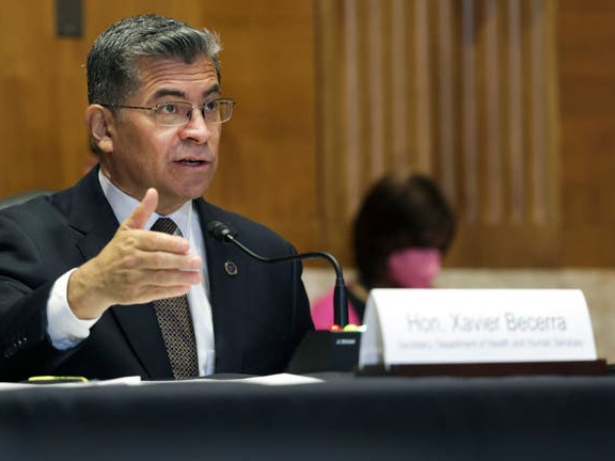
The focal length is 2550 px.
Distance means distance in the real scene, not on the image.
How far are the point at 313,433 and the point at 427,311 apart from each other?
2.02 feet

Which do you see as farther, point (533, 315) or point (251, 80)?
point (251, 80)

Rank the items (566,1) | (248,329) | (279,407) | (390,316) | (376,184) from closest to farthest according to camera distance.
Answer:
(279,407), (390,316), (248,329), (376,184), (566,1)

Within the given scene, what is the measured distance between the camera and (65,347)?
4324mm

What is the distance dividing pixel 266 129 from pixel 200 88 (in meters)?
4.33

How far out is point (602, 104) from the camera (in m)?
10.5

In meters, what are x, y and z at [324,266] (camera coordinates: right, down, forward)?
(0.06, 0.14, 9.74)

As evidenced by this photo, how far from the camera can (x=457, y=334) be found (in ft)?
11.2

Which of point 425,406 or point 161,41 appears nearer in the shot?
point 425,406

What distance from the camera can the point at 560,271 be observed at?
1021cm

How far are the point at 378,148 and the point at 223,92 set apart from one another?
749mm

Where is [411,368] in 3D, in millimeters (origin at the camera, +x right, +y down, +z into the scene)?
(136, 180, 3326)

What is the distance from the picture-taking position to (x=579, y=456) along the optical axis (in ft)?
9.69

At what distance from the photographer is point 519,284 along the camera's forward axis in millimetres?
10165

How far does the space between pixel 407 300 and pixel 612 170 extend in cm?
709

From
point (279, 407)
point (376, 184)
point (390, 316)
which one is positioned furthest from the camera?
point (376, 184)

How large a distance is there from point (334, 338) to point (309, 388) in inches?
43.6

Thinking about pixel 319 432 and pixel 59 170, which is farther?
pixel 59 170

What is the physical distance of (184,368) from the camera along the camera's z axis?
514 centimetres

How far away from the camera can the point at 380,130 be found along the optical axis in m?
10.1

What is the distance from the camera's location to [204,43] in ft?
18.2

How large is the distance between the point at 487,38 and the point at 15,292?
558cm

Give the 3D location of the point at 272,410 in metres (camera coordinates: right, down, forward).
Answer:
(-0.04, 0.20, 2.84)
